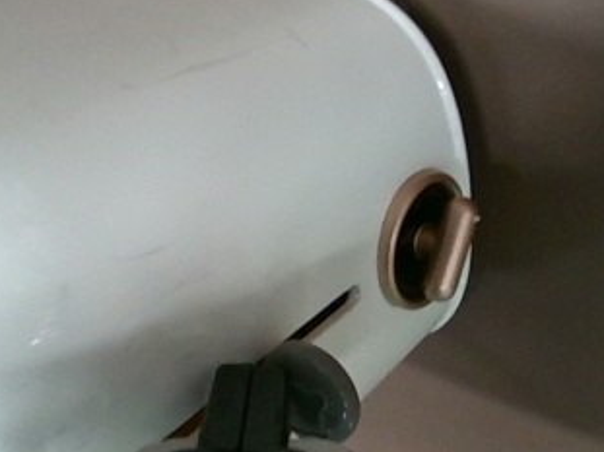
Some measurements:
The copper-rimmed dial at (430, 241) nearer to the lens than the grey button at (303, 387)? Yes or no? no
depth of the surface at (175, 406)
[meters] ~0.157 meters
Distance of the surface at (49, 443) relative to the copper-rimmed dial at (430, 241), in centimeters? ~11.1 centimeters
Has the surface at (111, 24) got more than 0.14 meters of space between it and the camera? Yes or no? yes
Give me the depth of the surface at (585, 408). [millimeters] ~260 millimeters
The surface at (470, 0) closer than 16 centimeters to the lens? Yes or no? no
